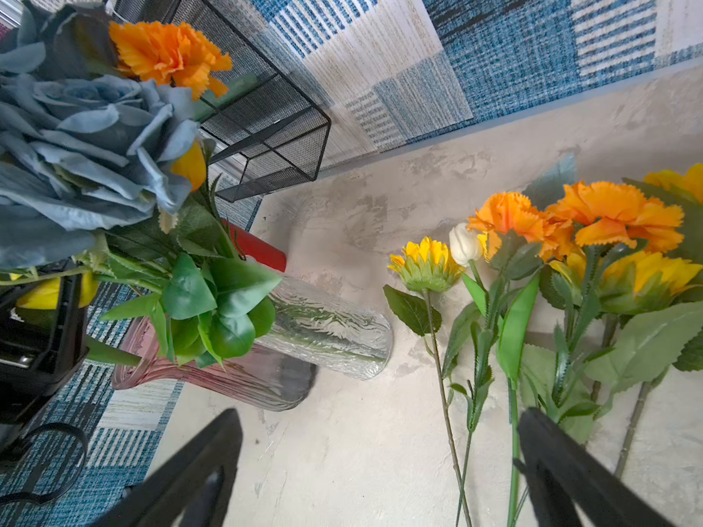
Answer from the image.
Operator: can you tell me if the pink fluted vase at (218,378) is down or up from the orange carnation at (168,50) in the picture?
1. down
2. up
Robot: 1
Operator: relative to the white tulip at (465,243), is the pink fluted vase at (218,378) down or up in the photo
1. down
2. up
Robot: 1
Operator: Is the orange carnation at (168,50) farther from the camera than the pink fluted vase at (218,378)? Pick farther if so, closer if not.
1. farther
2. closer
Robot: 2
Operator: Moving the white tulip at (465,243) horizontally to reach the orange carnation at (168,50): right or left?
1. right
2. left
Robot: 2
